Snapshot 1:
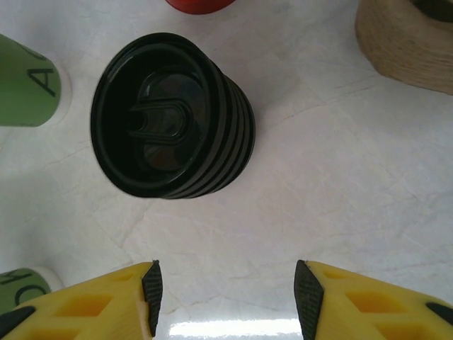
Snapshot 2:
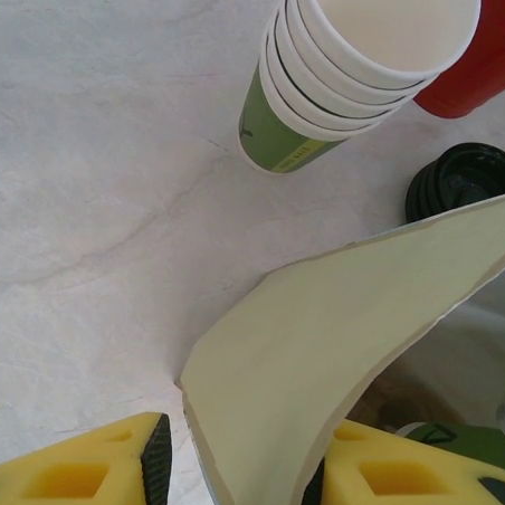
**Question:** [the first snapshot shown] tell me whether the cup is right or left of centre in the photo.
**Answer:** Left.

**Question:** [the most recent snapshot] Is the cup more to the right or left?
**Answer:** Right.

